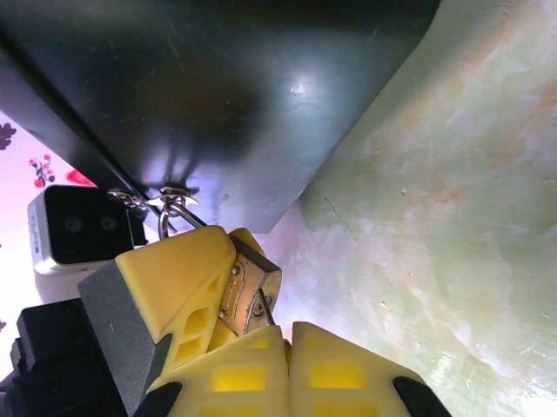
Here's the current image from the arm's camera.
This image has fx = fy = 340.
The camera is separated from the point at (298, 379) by 6.3 cm.
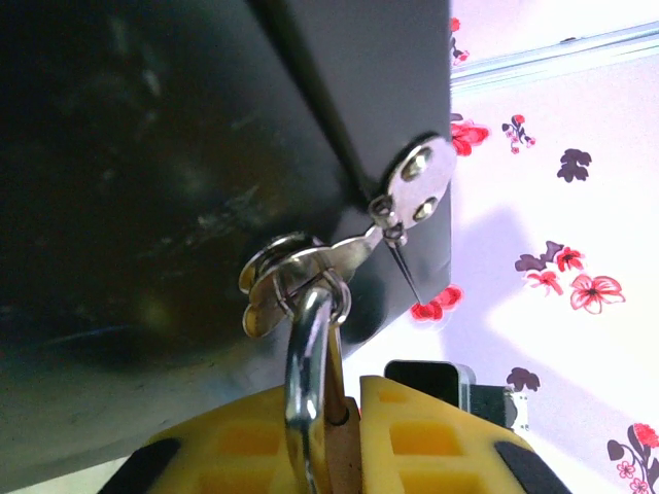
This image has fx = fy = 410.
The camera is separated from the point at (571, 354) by 56.2 cm.
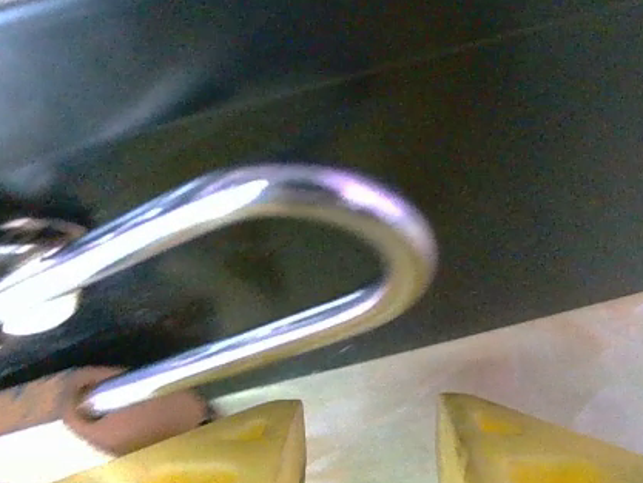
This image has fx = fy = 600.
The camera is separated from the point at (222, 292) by 7.7 cm.
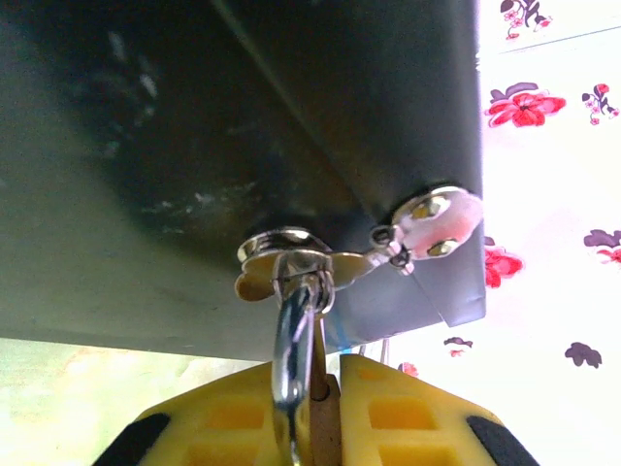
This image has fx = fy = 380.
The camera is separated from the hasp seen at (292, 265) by 6.5 cm.
